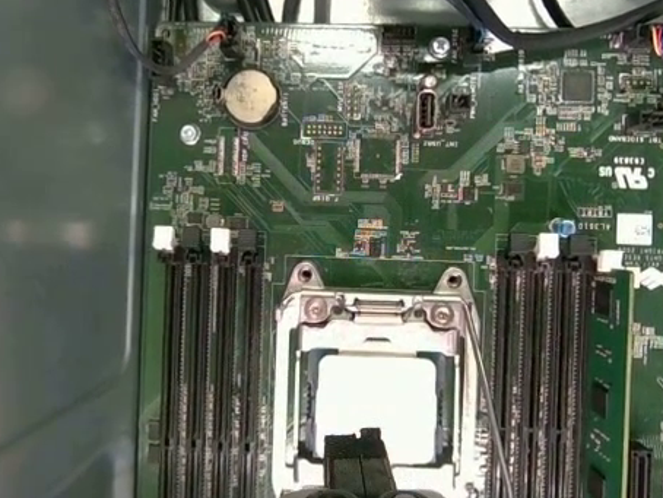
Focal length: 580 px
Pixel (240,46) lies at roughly 0.218 m from the camera.
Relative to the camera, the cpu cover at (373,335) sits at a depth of 0.213 m.
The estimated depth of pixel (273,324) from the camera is 0.220 m.
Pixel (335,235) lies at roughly 0.220 m from the camera.
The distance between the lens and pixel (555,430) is 0.215 m.
